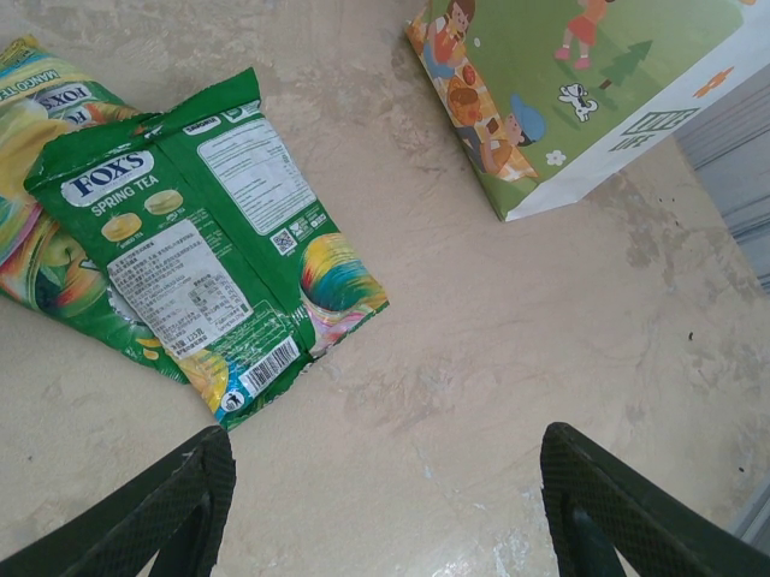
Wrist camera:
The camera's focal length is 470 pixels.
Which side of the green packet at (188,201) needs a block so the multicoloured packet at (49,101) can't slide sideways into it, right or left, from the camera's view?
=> left
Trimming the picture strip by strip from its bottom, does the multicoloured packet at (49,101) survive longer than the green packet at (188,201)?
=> yes
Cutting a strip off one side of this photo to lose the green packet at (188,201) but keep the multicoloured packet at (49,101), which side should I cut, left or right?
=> right
